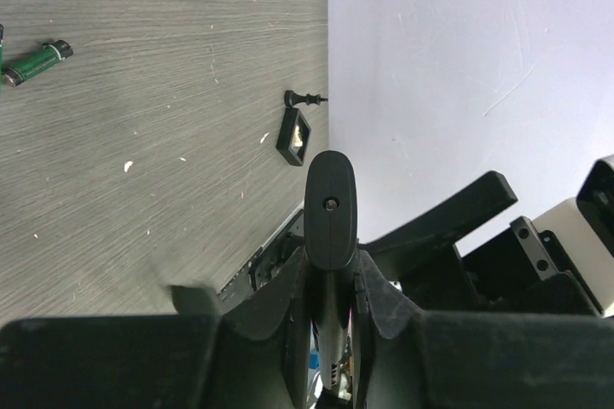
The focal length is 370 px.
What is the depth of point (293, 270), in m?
0.110
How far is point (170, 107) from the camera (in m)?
0.328
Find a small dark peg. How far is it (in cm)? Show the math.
Pixel: (293, 98)
Edge pixels: (285, 98), (327, 98)
Size in pixels = 327 - 285 = 42 px
Actual size ≈ 6.3 cm
Distance from the camera = focal length · actual size / size in pixels = 370 · 6.3 / 42 = 55.5 cm
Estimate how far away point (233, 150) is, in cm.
43.5
